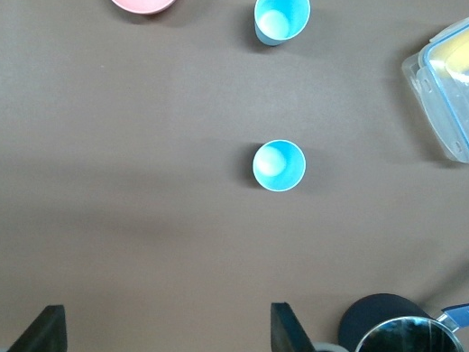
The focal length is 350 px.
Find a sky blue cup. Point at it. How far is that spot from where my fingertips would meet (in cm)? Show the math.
Where the fingertips would meet: pixel (169, 308), depth ≈ 16.4 cm
Sky blue cup: pixel (283, 4), depth ≈ 53.2 cm
Forward = object depth − fingertip depth = 53.2 − 16.4 = 36.8 cm
Right of the fingertips ≈ 15.1 cm
Down from the fingertips ≈ -33.1 cm
Total distance = √(forward² + right² + down²) = √(36.8² + 15.1² + (-33.1)²) = 51.7 cm
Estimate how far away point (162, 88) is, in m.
0.59
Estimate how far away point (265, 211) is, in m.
0.61
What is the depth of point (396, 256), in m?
0.60
